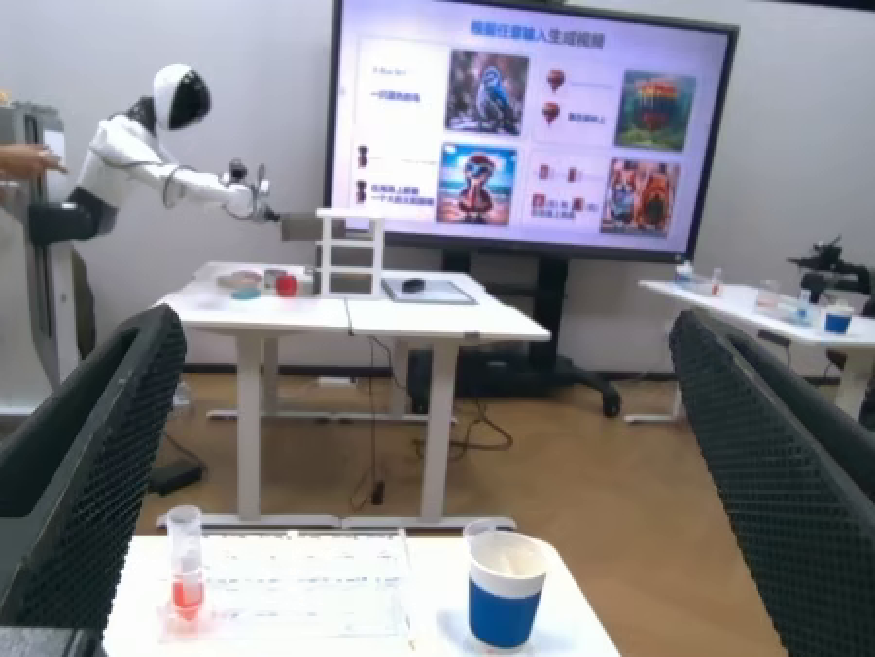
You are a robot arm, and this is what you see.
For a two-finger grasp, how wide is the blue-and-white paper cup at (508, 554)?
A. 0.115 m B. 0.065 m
B
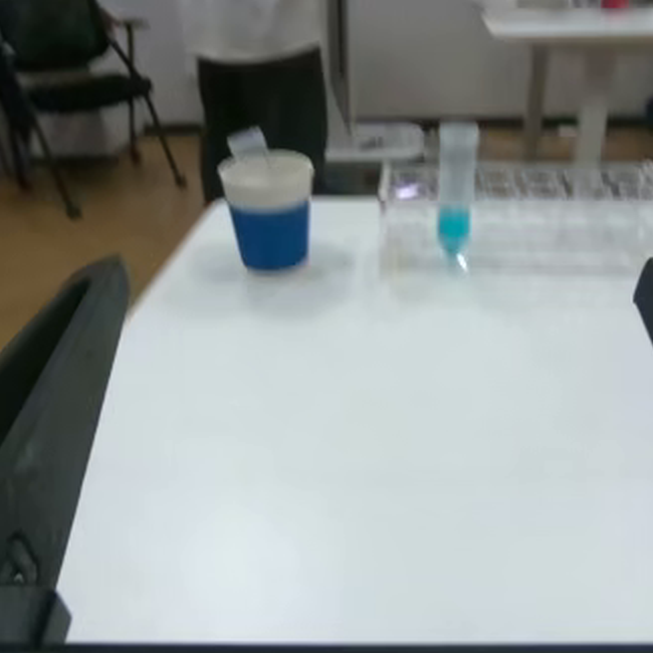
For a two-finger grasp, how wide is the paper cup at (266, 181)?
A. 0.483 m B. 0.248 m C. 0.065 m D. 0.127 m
C
